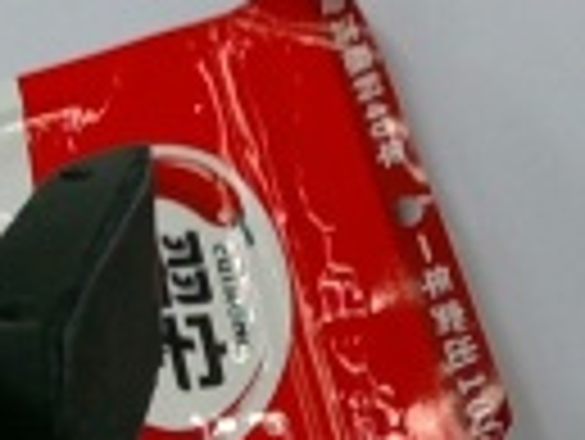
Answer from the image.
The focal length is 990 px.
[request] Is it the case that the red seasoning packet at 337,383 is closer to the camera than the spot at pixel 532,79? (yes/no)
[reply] Yes
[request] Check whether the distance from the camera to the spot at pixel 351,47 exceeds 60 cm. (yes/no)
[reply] No
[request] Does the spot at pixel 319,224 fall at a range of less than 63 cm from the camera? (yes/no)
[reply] Yes
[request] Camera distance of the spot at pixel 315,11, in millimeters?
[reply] 270 mm
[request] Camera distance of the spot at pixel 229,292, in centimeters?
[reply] 25 cm
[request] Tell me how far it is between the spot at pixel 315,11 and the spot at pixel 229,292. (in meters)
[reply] 0.08 m
